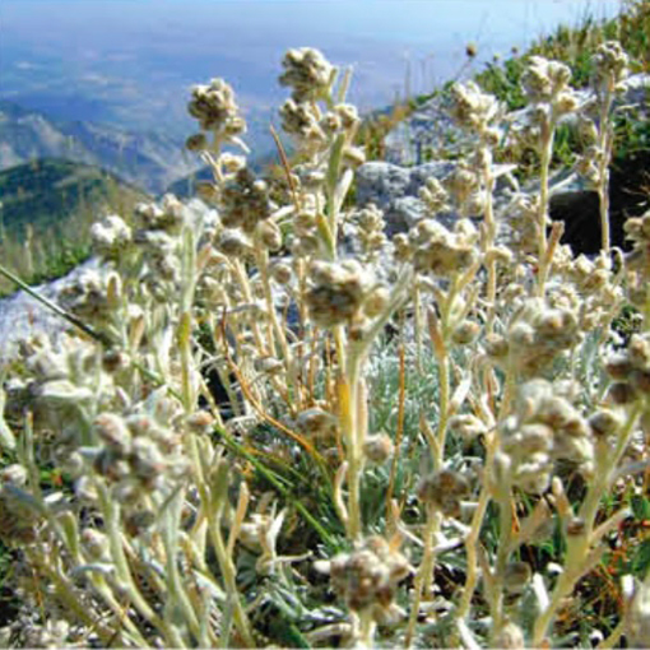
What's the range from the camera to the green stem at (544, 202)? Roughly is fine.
~52cm

